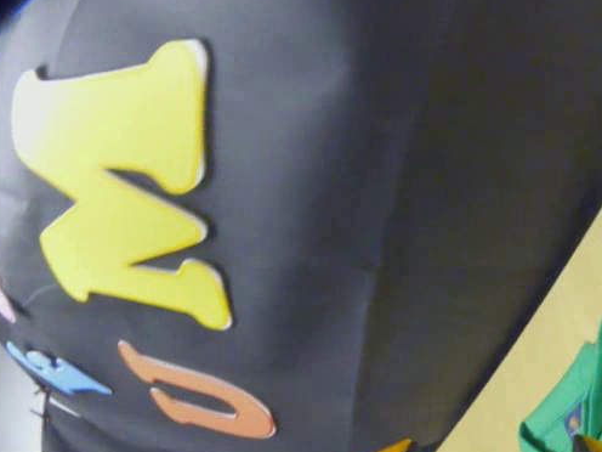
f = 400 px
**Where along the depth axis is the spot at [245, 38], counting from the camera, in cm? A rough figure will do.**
28

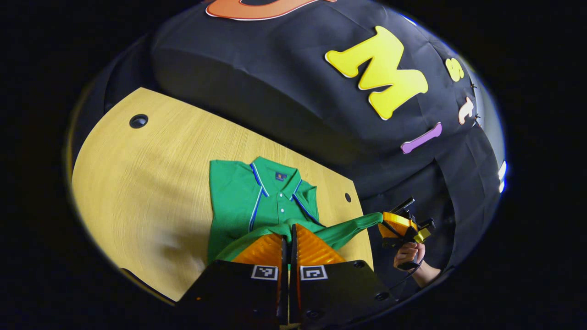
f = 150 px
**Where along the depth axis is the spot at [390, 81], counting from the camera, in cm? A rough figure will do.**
30

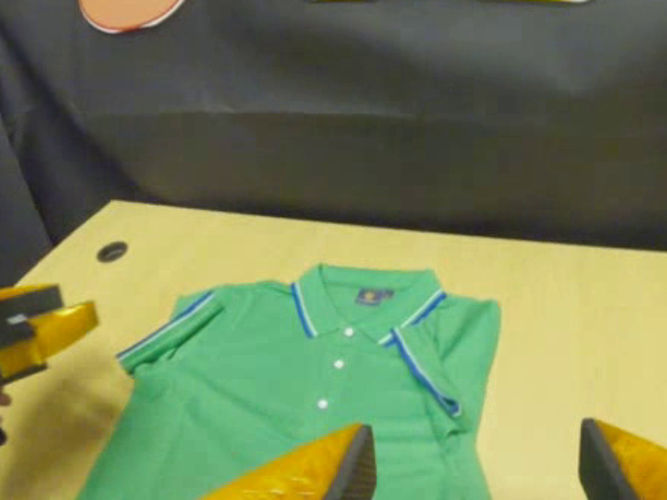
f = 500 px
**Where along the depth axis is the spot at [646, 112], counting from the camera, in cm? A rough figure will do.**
47

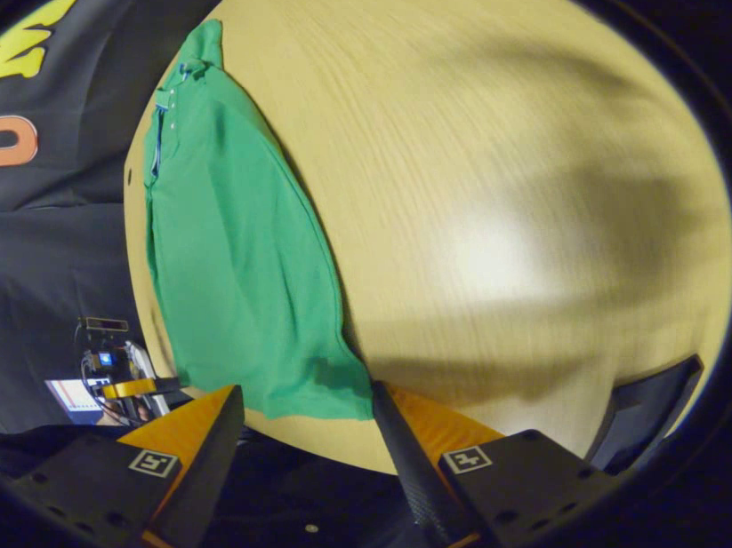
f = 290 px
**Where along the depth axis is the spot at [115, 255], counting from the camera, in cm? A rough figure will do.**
80

